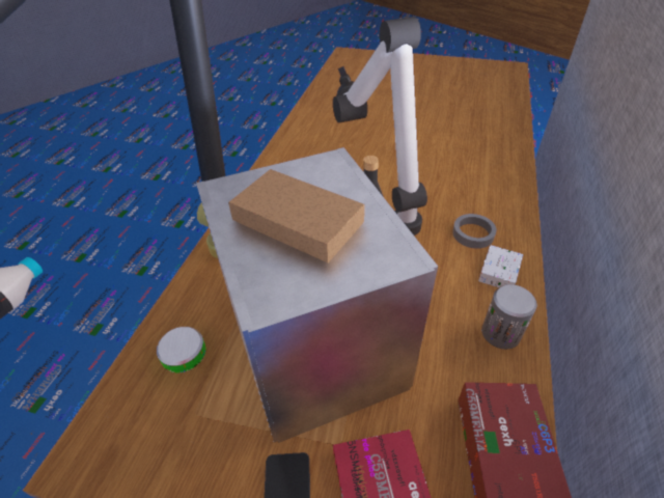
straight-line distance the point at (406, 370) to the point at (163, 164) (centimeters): 217.3
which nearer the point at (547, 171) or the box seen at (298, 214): box seen at (298, 214)
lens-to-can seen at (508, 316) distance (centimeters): 77.7
